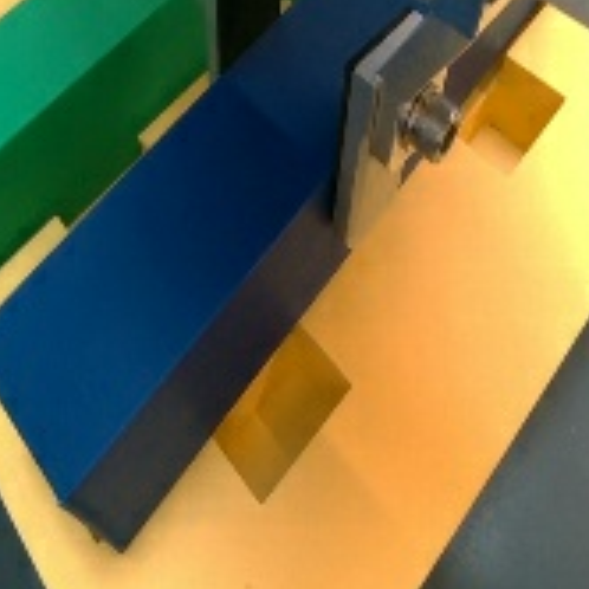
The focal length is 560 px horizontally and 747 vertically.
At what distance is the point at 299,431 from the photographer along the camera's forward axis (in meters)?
0.17

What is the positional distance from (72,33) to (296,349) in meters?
0.10

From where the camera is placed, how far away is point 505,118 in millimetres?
202

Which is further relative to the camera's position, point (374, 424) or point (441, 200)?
point (441, 200)

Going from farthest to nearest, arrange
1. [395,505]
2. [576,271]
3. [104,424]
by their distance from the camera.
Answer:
[576,271], [395,505], [104,424]

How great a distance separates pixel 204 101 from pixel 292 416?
3.09 inches

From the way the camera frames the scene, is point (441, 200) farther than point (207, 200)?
Yes

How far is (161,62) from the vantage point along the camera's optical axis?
0.581 feet

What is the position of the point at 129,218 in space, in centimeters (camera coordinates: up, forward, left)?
(1.2, 11.8, 3.6)

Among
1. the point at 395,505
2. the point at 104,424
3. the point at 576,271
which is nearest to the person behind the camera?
the point at 104,424

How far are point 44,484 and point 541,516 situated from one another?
0.496ft

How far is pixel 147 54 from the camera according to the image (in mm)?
171

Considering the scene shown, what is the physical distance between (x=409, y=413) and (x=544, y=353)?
3.8 centimetres

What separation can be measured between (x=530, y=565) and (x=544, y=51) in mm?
125

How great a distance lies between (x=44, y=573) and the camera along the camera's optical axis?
0.436 ft

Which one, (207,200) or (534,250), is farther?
(534,250)

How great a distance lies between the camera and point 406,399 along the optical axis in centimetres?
14.5

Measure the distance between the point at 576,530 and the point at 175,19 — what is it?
17.7cm

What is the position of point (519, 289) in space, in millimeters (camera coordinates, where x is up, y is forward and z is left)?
(1, 155, -61)

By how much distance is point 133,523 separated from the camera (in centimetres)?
12.4

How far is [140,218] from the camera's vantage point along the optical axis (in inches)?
4.64

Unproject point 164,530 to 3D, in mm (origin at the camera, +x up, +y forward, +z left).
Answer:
(-43, 135, 32)

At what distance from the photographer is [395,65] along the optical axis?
10.6 cm
